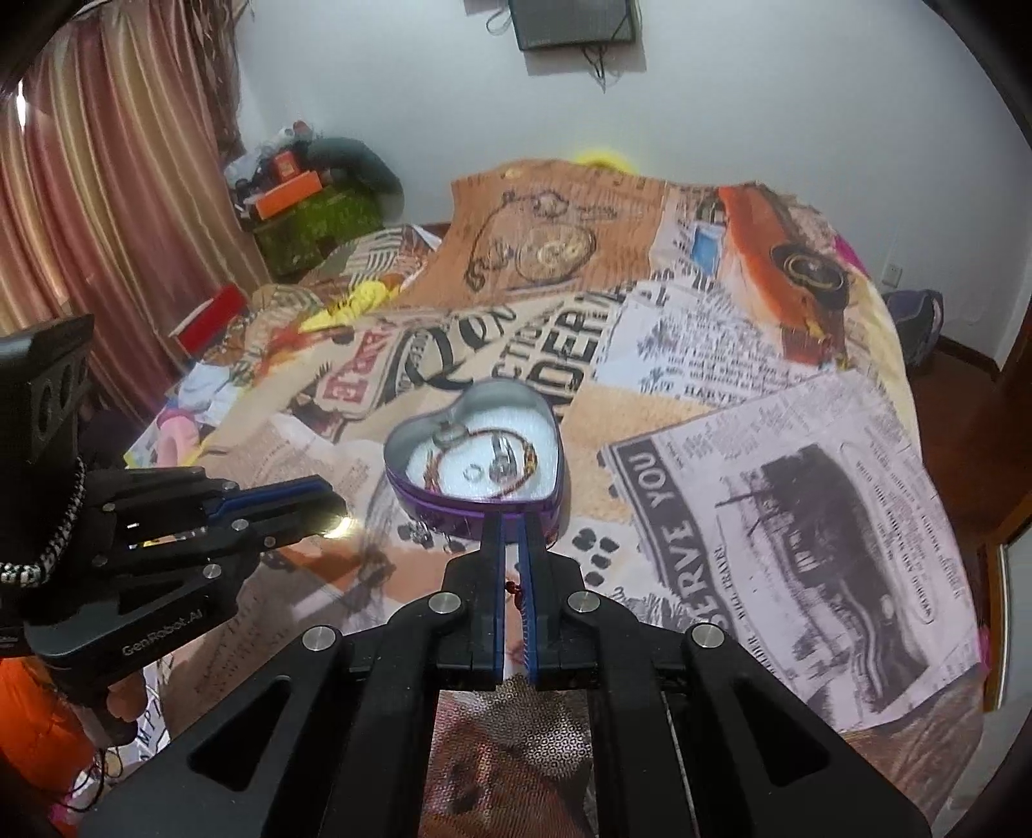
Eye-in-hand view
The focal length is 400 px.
Jaw opening for the heart-shaped purple tin near (482, 455)?
Answer: about 0.097 m
If I'm looking through this camera, how far away is the newspaper-print near (790, 516)?
Answer: about 0.175 m
From this vantage point, how far off is the heart-shaped purple tin near (482, 455)?
Answer: about 0.221 m
how far apart the heart-shaped purple tin near (482, 455) and the newspaper-print near (790, 516)
Answer: about 0.180 m
